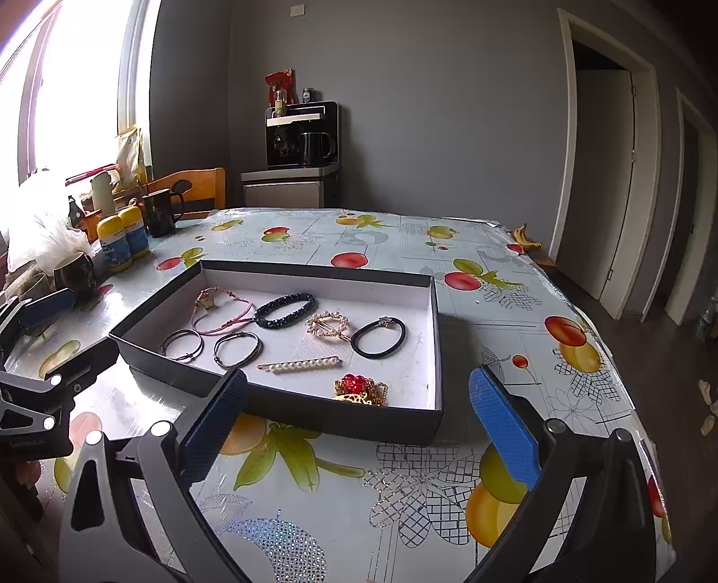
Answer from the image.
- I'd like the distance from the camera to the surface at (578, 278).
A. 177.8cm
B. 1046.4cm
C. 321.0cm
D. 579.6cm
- A
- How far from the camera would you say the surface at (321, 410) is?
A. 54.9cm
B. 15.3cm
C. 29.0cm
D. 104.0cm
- B
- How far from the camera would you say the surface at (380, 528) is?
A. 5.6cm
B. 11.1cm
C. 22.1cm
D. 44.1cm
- B
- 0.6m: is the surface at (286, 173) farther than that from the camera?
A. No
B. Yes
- B
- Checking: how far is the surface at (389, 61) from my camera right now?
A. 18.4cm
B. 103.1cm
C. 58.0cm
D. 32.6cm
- B
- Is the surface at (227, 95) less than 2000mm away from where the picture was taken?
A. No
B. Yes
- B
